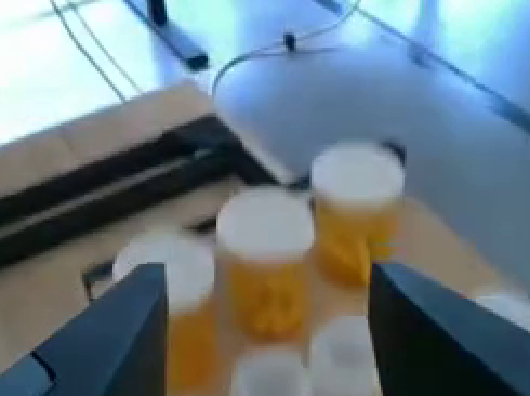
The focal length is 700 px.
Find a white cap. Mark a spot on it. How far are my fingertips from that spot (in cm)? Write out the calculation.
Where the fingertips would meet: at (282, 291), depth: about 10.9 cm
White cap: at (265, 215), depth: about 32.8 cm
Forward = object depth - fingertip depth = 32.8 - 10.9 = 21.9 cm
Right of the fingertips: about 1.3 cm
Down from the fingertips: about 0.2 cm
Total distance = sqrt(forward^2 + right^2 + down^2) = sqrt(21.9^2 + 1.3^2 + 0.2^2) = 21.9 cm
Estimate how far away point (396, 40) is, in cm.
256.3
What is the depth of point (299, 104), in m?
2.302
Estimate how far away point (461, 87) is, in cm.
229.6
